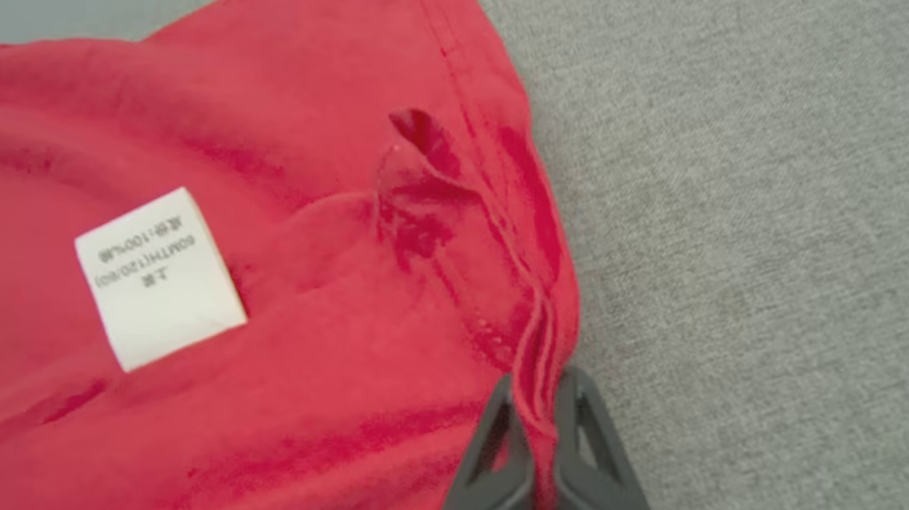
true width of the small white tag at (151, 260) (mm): 27
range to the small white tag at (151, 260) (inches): 5.1
